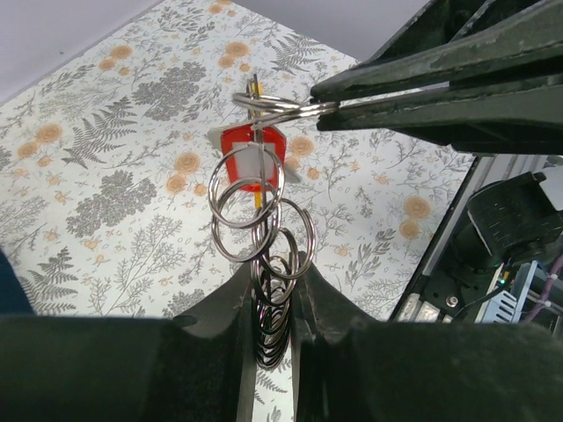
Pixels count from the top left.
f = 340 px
> how far is the dark blue cloth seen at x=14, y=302 away from the gripper tips
Reply in plain English.
Approximately 0.421 m.
